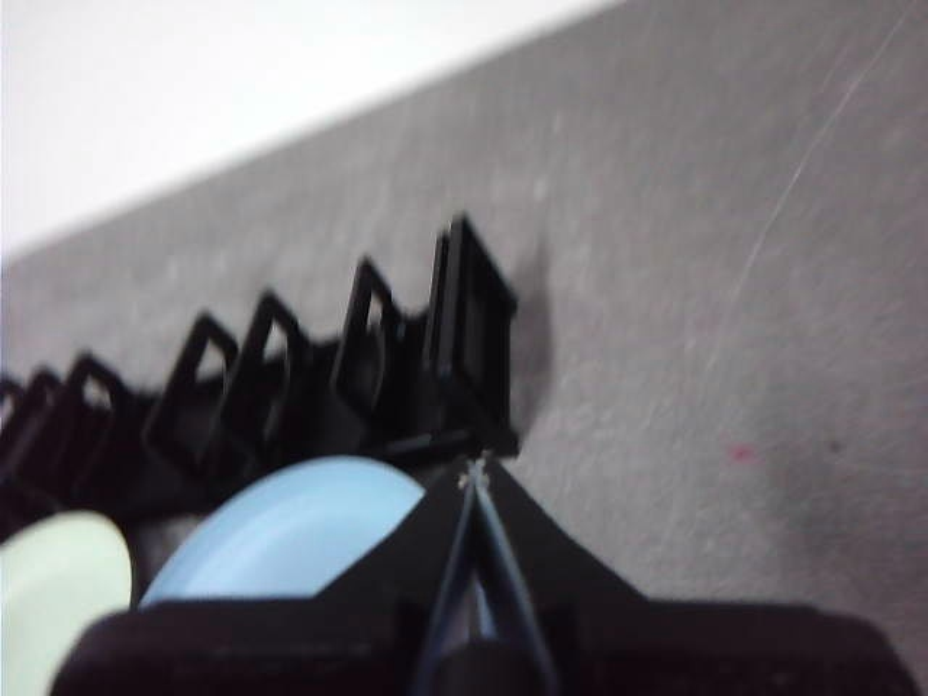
Input: Which gripper-frame move puts the fingers right at the blue plate @ [284, 537]? (in centimetres) No need to be exact.
Output: 10 to the left, 15 down, 18 forward
